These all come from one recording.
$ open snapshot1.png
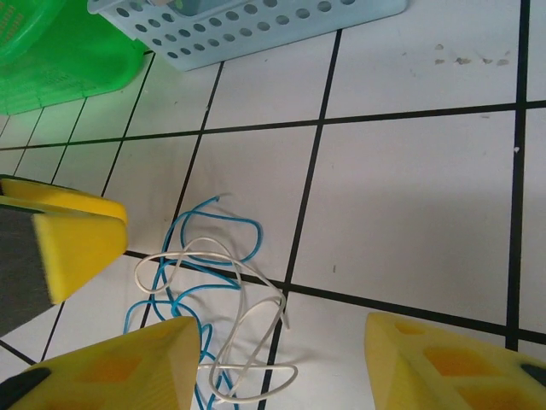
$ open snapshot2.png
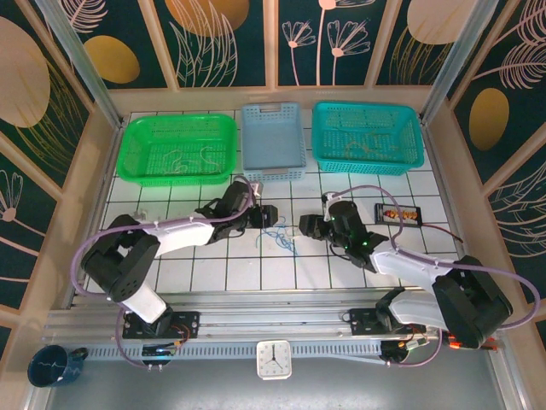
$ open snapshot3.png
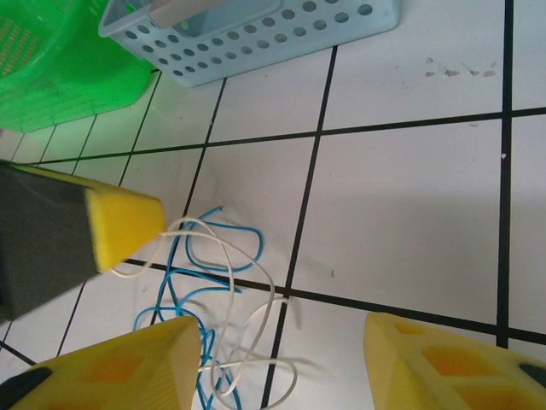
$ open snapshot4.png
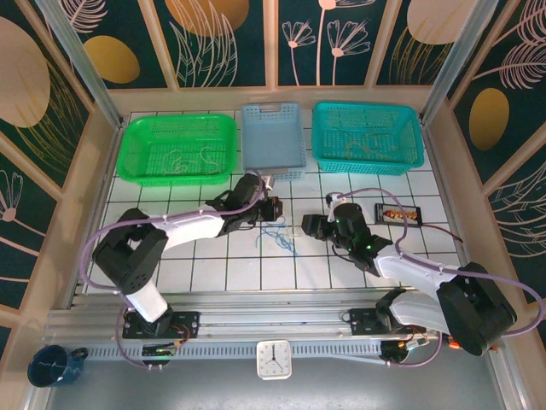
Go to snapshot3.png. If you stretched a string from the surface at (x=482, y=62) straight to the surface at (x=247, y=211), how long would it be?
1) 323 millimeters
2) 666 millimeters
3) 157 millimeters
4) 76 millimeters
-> 3
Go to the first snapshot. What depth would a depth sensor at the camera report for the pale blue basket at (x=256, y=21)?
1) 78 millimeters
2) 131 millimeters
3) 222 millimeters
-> 3
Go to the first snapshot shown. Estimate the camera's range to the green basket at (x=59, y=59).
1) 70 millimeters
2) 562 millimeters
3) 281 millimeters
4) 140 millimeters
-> 3
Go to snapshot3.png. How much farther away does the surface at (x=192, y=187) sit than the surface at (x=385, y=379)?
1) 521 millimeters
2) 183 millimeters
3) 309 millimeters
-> 2
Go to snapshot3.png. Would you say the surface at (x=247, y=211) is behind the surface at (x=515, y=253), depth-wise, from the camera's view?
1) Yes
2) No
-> 1
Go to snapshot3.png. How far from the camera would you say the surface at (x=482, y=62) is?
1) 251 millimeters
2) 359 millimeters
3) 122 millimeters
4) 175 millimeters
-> 4
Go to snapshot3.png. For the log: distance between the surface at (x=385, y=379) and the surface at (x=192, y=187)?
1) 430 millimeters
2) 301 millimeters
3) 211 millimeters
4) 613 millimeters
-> 3
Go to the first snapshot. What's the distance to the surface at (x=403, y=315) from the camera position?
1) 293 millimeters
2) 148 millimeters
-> 2
